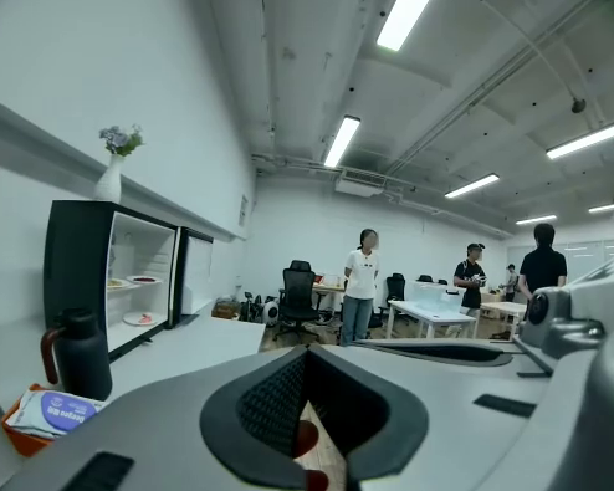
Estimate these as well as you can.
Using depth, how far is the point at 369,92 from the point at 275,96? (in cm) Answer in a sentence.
The direct distance between the point at 369,92 and the point at 275,96 works out to 122 cm.
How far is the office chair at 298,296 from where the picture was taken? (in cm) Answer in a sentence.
Relative to the camera, the office chair at 298,296 sits at a depth of 278 cm.
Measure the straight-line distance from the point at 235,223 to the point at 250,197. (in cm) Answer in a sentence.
The real-world distance between the point at 235,223 and the point at 250,197 is approximately 100 cm.
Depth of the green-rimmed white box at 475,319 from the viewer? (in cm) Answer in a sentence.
No green-rimmed white box in view, so I can't say.
